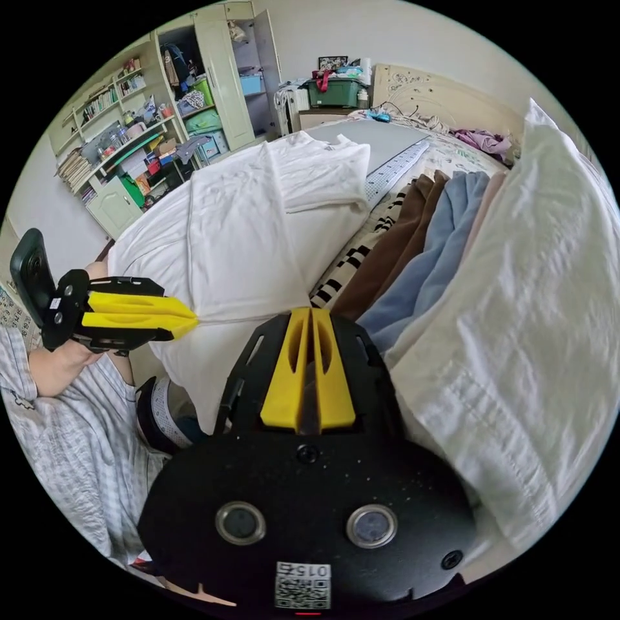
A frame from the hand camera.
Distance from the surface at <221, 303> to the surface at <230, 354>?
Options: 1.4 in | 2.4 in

2.4 in

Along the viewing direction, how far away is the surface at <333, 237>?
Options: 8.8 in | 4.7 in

8.8 in

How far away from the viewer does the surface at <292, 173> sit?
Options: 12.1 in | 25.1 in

12.1 in

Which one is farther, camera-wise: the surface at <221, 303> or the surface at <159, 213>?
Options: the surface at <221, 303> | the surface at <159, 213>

the surface at <159, 213>

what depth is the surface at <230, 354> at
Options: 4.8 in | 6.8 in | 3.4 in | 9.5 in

6.8 in

